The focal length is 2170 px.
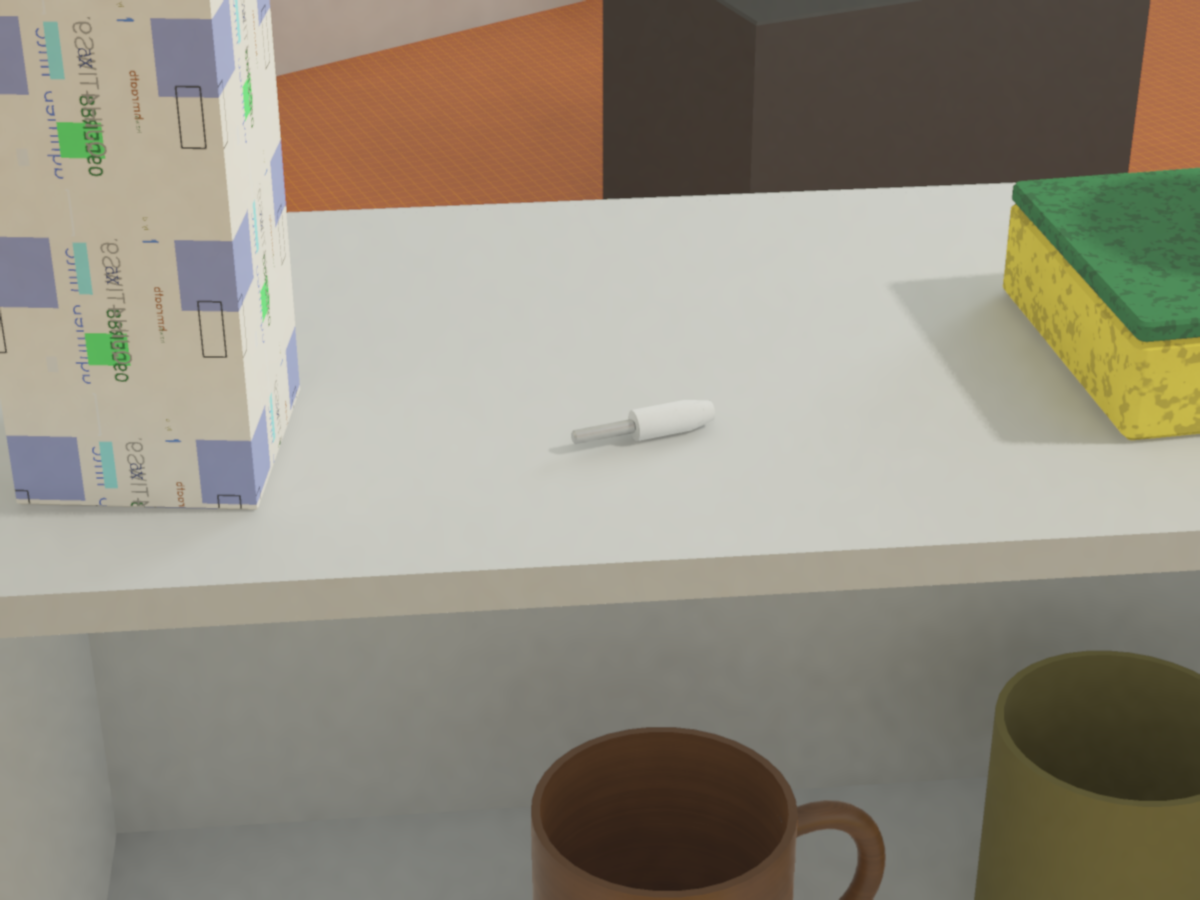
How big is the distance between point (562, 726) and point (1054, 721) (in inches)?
7.39

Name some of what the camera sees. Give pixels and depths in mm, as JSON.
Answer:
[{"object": "plug", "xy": [652, 422], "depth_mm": 590}]

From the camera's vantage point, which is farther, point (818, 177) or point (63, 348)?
point (818, 177)

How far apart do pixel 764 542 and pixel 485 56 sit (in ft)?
12.666

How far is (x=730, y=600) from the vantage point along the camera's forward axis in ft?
2.696

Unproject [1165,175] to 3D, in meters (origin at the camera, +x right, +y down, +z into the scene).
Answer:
(0.173, -0.084, 0.663)

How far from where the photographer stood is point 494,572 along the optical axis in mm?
539

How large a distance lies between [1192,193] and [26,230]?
1.121 ft

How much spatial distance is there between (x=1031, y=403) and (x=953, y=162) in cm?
263.7

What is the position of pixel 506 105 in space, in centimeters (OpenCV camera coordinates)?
(-17.6, -64.9, 407.8)

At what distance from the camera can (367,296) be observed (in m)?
0.674

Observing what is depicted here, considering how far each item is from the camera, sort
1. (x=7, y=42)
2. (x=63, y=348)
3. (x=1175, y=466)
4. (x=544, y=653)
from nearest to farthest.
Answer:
(x=7, y=42) < (x=63, y=348) < (x=1175, y=466) < (x=544, y=653)

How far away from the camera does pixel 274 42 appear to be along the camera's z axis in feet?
13.733

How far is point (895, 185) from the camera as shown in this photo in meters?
3.162

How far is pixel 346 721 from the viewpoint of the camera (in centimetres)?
83.2

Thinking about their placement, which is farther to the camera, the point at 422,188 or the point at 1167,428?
the point at 422,188

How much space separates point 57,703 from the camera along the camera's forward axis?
28.60 inches

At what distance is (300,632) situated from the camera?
809mm
